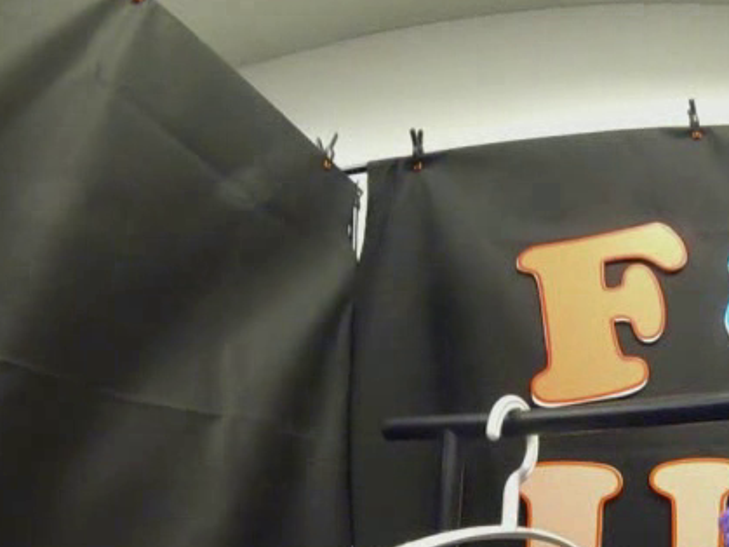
**Question:** Camera-wise, the surface at column 94, row 417 or the surface at column 277, row 173, which is closer?
1: the surface at column 277, row 173
2: the surface at column 94, row 417
**Answer:** 2

**Question:** How far is the surface at column 336, row 121 from the surface at column 77, row 485?
1: 246 cm
2: 502 cm
**Answer:** 1

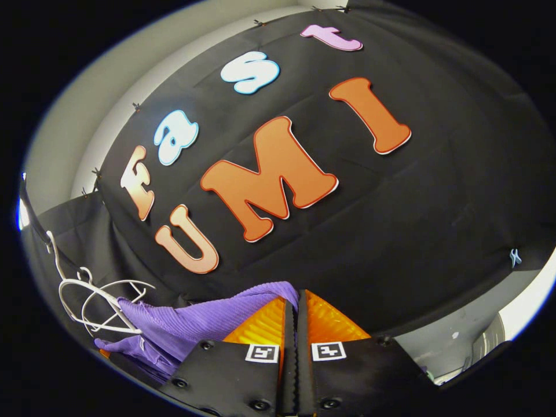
**Question:** Camera-wise, the surface at column 264, row 245 or the surface at column 388, row 158, which is closer?
1: the surface at column 264, row 245
2: the surface at column 388, row 158
**Answer:** 2

**Question:** How far is the surface at column 264, row 245 from the surface at column 388, row 158?
1: 52 cm
2: 111 cm
**Answer:** 1

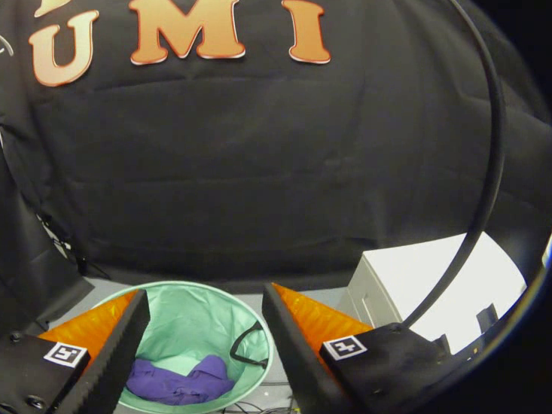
**Question:** Camera-wise, the surface at column 349, row 258 or the surface at column 346, row 34, which is closer?
1: the surface at column 349, row 258
2: the surface at column 346, row 34
**Answer:** 2

**Question:** How far is the surface at column 168, row 265 from the surface at column 17, row 258?
1: 71 cm
2: 102 cm
3: 149 cm
**Answer:** 1

